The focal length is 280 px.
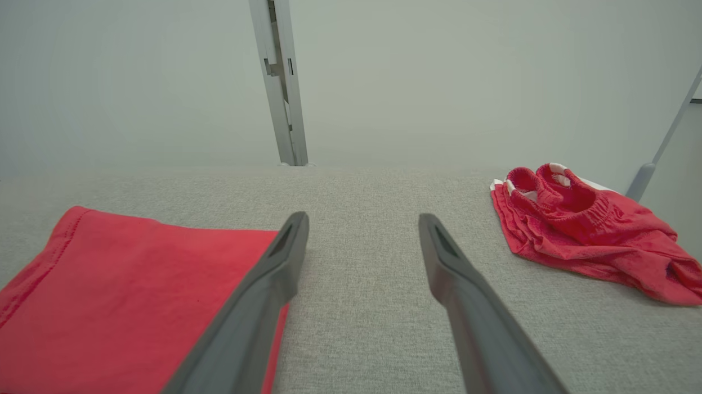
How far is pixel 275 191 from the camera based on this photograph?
0.372 meters

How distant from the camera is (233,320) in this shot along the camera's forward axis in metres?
0.065

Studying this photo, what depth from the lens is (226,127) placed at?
726 millimetres

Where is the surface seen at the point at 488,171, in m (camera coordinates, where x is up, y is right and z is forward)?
(0.040, 0.215, 0.432)

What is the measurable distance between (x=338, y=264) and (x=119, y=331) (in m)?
0.162

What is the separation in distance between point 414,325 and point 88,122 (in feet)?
3.182

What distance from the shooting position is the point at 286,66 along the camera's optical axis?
2.123 ft

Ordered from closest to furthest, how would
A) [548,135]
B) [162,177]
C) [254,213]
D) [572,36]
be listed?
[254,213]
[162,177]
[572,36]
[548,135]

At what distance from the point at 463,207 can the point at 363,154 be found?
1.467ft

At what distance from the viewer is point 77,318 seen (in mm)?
181

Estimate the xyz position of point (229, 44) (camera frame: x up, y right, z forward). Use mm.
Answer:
(344, -272, 625)

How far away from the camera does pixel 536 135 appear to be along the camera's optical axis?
0.699 meters

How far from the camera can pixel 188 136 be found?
0.743 m

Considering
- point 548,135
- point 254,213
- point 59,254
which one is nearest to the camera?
point 59,254

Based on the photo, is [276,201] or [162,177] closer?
[276,201]

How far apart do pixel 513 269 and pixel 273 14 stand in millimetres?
662

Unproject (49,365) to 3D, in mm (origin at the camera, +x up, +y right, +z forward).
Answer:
(-103, -185, 160)

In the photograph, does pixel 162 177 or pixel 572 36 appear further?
pixel 572 36

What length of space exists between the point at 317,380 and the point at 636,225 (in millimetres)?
289

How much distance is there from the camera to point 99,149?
0.772 metres

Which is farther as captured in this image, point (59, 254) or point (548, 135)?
point (548, 135)

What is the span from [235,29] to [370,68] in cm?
31.0

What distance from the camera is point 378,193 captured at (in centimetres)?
36.1
